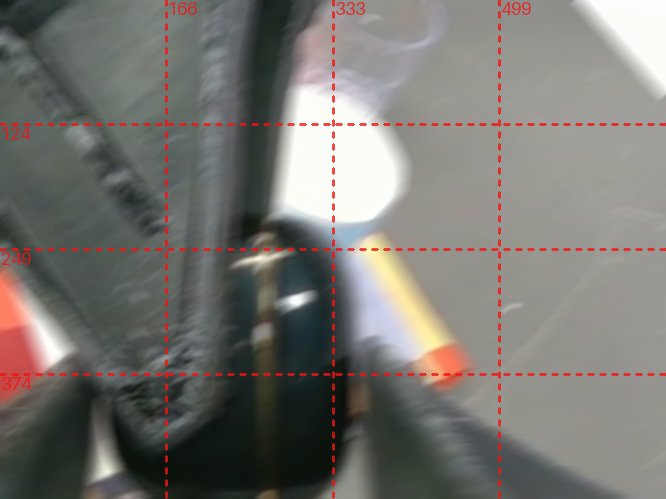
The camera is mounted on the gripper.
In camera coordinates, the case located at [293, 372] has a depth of 0.131 m.
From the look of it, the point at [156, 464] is 0.131 m from the camera.
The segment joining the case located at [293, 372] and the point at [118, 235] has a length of 0.037 m.
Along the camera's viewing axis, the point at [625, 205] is 0.613 m out.
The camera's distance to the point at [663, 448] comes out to 0.484 m.
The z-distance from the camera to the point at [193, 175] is 0.122 m.
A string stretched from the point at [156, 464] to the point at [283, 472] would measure 0.022 m.
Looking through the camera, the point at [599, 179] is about 0.620 m away.
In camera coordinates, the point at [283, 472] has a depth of 0.132 m.
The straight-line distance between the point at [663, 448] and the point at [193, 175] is 0.442 m.
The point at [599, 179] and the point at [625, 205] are 0.027 m apart.
